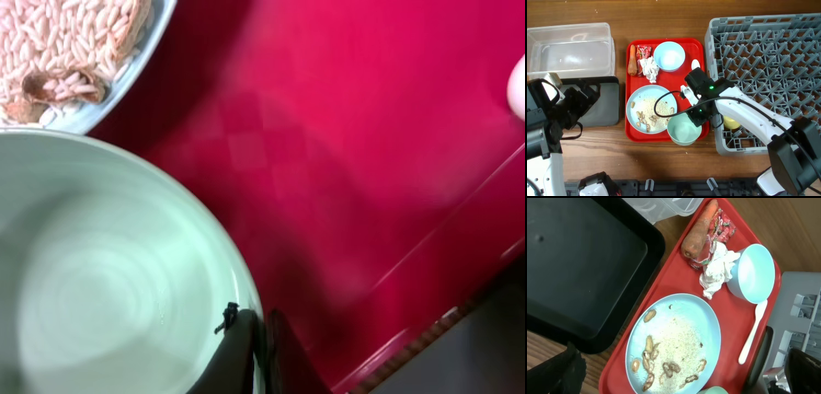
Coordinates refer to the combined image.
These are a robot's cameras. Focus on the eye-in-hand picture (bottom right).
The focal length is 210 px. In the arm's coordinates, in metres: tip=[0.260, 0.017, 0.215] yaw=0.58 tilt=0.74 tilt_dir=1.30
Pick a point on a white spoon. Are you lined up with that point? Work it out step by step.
White spoon: at (753, 332)
Spot straight below the gripper: (588, 309)
Gap right in the picture ~ 0.343 m
Gap up in the picture ~ -0.070 m
Picture right, in the arm's axes = (cos(yaw), sin(yaw)) = (cos(0.58), sin(0.58)) = (0.836, 0.548)
Picture up, in the arm's axes = (-sin(yaw), cos(yaw)) = (-0.548, 0.836)
Move = gap right * picture right + gap up * picture up = 0.343 * (0.836, 0.548) + (-0.070) * (-0.548, 0.836) = (0.325, 0.129) m
Goal = tip + move = (0.260, 0.017) + (0.325, 0.129) = (0.585, 0.146) m
Length of the move = sqrt(0.325**2 + 0.129**2) = 0.350 m
Lined up (within 0.02 m)? 0.350 >= 0.02, so no
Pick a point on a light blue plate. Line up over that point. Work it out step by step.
Light blue plate: at (671, 339)
Spot straight below the gripper: (588, 309)
Gap right in the picture ~ 0.129 m
Gap up in the picture ~ -0.057 m
Picture right, in the arm's axes = (cos(yaw), sin(yaw)) = (cos(0.58), sin(0.58)) = (0.836, 0.548)
Picture up, in the arm's axes = (-sin(yaw), cos(yaw)) = (-0.548, 0.836)
Move = gap right * picture right + gap up * picture up = 0.129 * (0.836, 0.548) + (-0.057) * (-0.548, 0.836) = (0.139, 0.023) m
Goal = tip + move = (0.260, 0.017) + (0.139, 0.023) = (0.399, 0.040) m
Length of the move = sqrt(0.139**2 + 0.023**2) = 0.141 m
Already lined up (within 0.02 m)? 0.141 >= 0.02, so no
